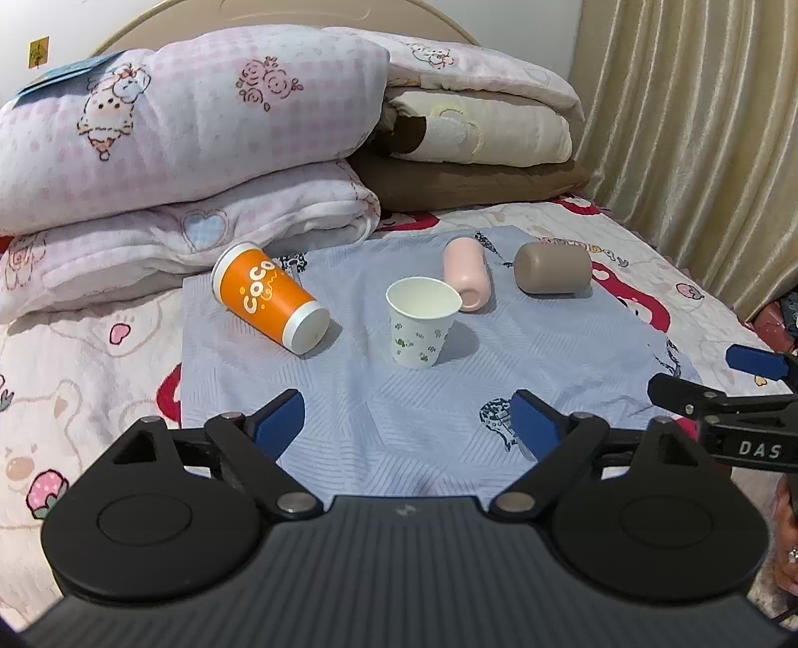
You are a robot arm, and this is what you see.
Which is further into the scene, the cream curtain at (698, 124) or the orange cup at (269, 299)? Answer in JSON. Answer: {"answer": "cream curtain"}
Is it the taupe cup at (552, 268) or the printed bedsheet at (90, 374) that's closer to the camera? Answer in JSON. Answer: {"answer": "printed bedsheet"}
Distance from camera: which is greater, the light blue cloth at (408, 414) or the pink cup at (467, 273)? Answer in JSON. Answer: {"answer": "pink cup"}
